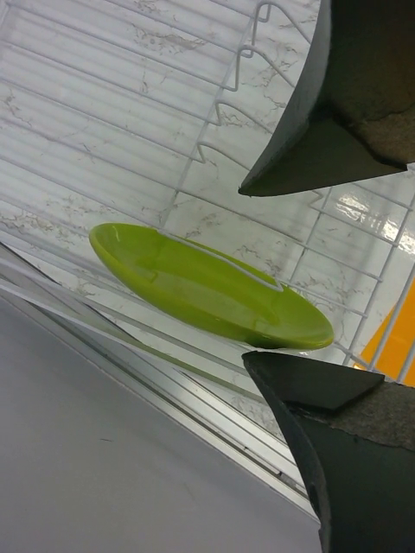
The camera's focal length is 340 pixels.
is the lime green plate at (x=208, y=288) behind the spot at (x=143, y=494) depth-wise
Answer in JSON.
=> {"estimate": false}
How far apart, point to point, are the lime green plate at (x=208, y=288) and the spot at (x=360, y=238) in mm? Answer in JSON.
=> {"estimate_mm": 180}
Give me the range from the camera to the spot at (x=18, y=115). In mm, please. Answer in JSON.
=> {"estimate_mm": 292}
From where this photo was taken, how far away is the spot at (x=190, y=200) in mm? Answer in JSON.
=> {"estimate_mm": 284}
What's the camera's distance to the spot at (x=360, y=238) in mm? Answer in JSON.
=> {"estimate_mm": 278}
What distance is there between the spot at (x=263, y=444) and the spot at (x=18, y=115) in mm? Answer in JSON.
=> {"estimate_mm": 363}
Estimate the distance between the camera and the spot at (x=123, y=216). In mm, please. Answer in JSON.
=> {"estimate_mm": 286}
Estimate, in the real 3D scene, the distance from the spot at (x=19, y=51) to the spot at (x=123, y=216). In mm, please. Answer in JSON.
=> {"estimate_mm": 175}
